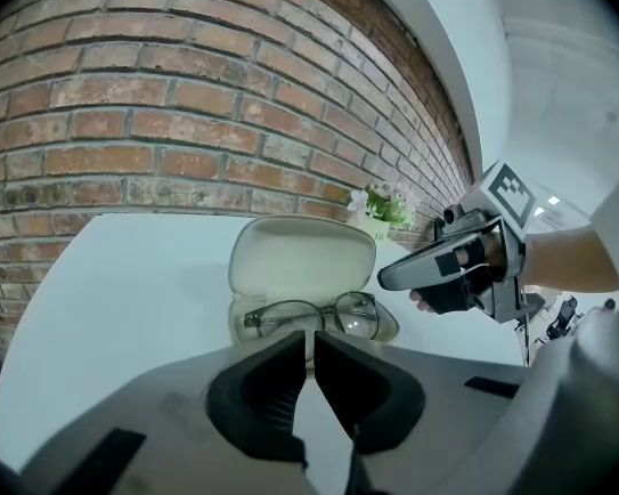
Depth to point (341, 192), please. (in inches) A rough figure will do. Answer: 19 in.
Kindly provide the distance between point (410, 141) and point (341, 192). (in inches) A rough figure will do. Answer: 15 in.
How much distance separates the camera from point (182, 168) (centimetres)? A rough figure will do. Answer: 25 cm.
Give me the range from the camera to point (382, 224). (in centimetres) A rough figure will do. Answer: 42 cm.
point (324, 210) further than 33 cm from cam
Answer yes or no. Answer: Yes.
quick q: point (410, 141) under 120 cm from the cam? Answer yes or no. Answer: Yes.
